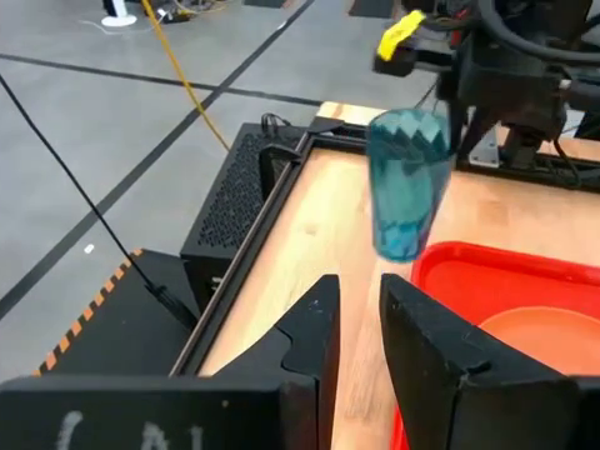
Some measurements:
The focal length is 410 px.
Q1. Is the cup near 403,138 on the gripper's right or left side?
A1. right

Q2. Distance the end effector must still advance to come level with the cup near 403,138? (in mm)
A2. 272

